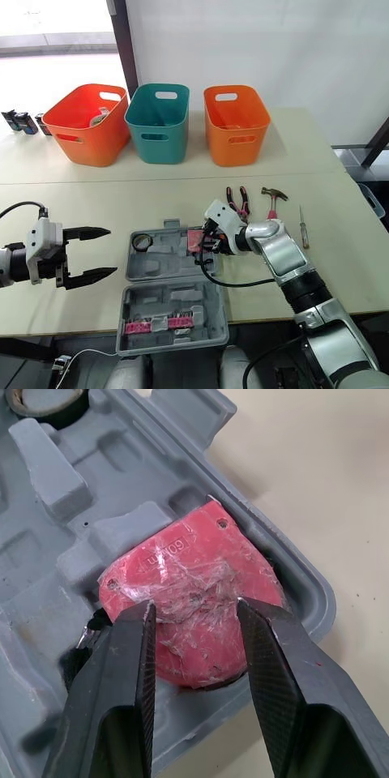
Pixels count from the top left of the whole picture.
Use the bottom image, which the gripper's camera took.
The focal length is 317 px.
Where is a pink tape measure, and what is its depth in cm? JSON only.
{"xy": [193, 584], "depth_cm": 10.0}
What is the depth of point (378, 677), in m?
0.10
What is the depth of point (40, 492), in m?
0.13
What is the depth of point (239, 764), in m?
0.09
